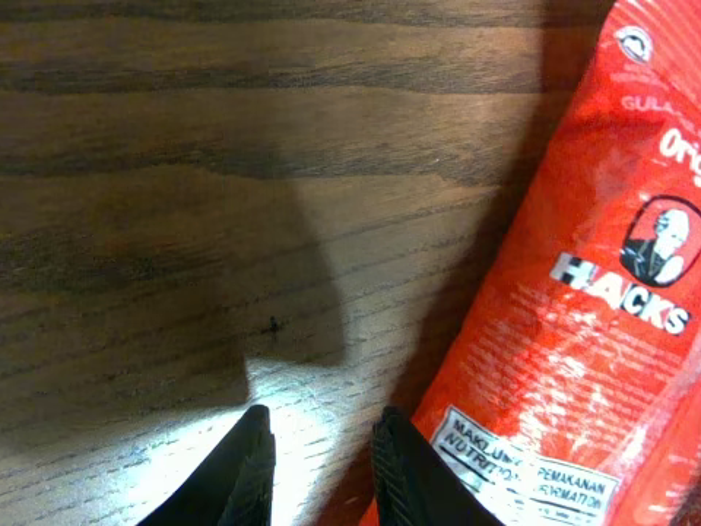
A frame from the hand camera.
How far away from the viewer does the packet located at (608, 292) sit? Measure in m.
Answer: 0.095 m
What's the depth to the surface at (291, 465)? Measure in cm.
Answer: 11.0 cm
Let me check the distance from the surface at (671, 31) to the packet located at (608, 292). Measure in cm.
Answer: 5.6 cm
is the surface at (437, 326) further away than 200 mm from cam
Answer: No
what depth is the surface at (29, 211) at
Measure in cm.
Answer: 7.8 cm
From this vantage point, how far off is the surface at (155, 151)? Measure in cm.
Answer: 8.4 cm
